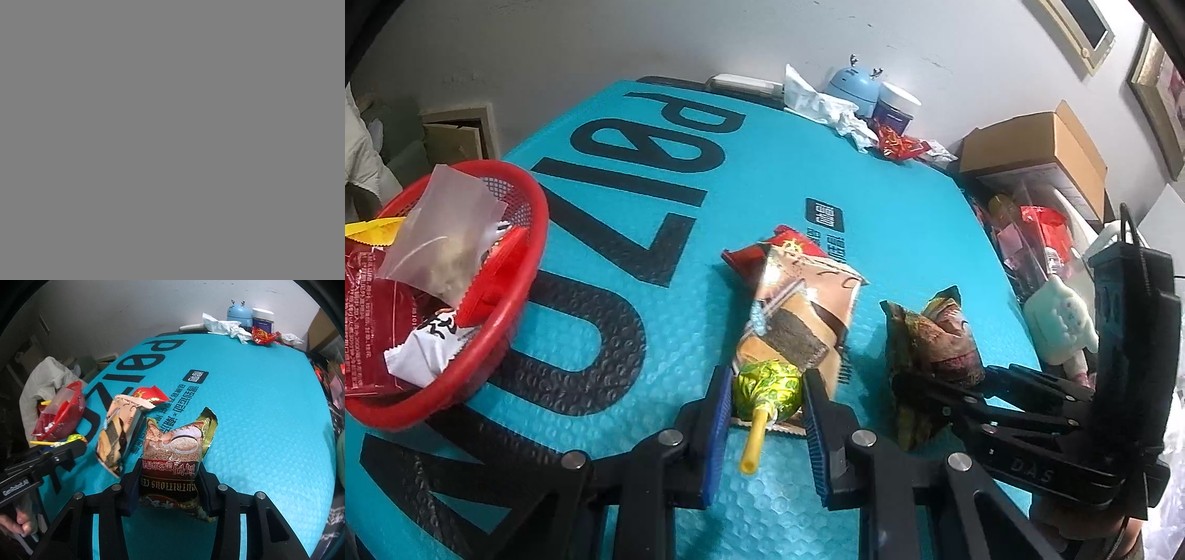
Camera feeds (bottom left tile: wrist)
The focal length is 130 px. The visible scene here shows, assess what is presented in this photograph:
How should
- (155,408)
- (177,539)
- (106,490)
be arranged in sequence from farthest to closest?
1. (155,408)
2. (177,539)
3. (106,490)

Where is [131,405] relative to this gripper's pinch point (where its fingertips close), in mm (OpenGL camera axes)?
(-43, 61, -13)

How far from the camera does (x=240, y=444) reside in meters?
0.130

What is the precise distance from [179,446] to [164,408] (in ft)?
0.372

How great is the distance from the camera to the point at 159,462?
86 mm

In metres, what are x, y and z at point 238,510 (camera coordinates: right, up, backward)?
(0.036, -0.044, -0.053)

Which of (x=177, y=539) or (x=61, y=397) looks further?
(x=61, y=397)

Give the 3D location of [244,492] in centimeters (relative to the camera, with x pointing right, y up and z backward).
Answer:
(7.2, -6.2, -10.2)

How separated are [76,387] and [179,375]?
25.5 centimetres

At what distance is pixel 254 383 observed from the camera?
17.2 cm

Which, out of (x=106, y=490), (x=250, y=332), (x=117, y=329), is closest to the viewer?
(x=106, y=490)

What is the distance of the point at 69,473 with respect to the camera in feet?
0.579

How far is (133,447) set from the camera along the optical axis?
0.169 meters

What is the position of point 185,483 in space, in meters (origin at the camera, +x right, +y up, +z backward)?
(0.010, -0.037, -0.081)

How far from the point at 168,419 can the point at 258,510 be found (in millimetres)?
150

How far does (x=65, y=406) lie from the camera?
193 mm

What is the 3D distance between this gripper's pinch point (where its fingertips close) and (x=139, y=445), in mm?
58

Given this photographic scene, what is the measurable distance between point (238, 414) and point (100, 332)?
986 mm

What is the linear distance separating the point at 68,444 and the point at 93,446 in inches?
3.56

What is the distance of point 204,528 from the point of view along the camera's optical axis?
0.094m

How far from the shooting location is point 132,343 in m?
0.639

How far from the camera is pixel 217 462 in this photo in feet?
0.420

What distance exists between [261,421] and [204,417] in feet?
0.298

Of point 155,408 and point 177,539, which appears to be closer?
point 177,539

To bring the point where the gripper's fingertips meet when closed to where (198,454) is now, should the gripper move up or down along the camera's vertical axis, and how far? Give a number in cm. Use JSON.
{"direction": "up", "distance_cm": 1.8}

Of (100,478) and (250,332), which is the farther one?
(250,332)

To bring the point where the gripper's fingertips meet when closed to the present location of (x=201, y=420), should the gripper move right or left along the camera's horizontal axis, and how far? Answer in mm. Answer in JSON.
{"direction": "right", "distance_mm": 24}
